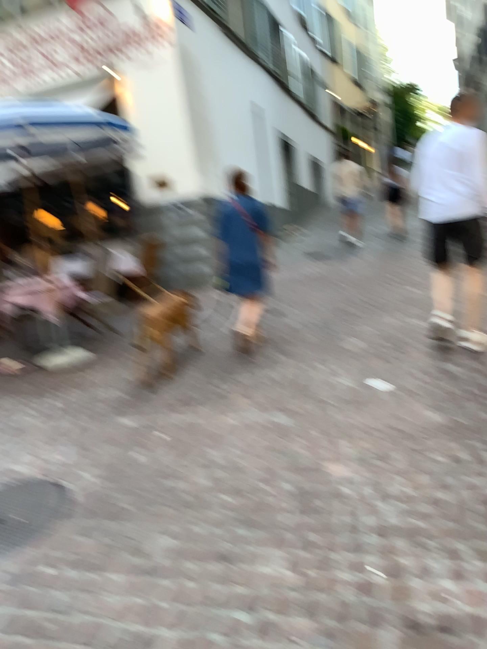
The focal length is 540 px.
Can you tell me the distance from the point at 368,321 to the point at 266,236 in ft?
3.78

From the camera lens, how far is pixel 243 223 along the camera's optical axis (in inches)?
180

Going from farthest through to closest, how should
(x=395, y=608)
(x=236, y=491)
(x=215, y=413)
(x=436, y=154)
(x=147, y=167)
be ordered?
(x=147, y=167) → (x=436, y=154) → (x=215, y=413) → (x=236, y=491) → (x=395, y=608)

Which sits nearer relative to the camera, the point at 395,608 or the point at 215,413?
the point at 395,608

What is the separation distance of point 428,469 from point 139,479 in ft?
4.67

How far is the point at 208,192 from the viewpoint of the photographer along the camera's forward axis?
4.86 meters

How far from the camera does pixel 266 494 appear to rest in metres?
2.49

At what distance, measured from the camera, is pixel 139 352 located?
13.5ft

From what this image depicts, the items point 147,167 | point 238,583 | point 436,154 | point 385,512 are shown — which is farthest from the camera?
point 147,167

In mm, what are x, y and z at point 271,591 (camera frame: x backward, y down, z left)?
(-1899, 961, -102)

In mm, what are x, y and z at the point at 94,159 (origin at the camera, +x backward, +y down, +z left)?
(-4234, -1235, 1164)

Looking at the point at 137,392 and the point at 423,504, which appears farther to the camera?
the point at 137,392

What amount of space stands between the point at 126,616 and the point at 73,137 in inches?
131

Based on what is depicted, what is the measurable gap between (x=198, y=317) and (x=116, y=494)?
2483 mm

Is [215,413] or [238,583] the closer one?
[238,583]

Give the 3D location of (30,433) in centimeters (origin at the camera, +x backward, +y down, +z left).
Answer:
(-334, 72, 131)

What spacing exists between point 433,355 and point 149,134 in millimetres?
2831

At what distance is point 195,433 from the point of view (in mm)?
3217

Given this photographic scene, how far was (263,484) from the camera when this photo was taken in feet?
8.45

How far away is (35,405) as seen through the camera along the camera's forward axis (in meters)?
3.76

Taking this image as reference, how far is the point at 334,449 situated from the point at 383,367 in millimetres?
1171

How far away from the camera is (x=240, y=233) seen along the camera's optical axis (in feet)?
14.9

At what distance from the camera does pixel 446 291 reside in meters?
4.05
